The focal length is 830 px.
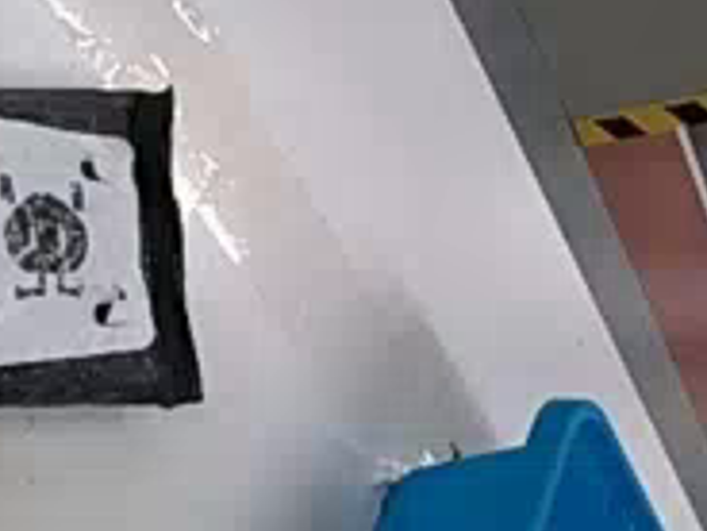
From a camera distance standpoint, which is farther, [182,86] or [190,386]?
[182,86]

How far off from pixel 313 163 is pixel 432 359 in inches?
4.22

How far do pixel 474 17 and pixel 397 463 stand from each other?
1973 millimetres

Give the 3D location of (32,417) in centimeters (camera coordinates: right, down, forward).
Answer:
(-8.5, 4.0, 20.9)

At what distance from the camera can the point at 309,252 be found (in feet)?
1.016

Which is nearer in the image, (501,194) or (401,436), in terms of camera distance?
(401,436)

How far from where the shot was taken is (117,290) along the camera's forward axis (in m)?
0.207

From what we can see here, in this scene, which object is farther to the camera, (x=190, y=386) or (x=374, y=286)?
(x=374, y=286)

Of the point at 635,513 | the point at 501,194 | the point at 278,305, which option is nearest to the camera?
the point at 278,305

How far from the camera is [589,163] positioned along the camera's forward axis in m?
2.694

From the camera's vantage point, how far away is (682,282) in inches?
129.78

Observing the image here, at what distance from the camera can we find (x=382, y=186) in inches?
13.86

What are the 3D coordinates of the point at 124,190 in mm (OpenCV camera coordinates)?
(-61, -20, 214)

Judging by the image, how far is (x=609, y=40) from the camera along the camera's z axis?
235.5cm

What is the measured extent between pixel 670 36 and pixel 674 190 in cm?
114.9

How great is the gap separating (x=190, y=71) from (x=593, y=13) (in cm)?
223.4

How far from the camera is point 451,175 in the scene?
39.8 cm

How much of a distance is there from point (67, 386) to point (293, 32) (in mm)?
173

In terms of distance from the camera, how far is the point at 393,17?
0.369 metres

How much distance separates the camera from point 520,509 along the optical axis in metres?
0.275

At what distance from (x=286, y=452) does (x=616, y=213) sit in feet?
8.818

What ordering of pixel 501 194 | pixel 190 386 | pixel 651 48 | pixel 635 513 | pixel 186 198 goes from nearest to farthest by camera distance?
pixel 190 386
pixel 186 198
pixel 635 513
pixel 501 194
pixel 651 48

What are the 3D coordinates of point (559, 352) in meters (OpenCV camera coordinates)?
(0.107, 0.046, 0.471)
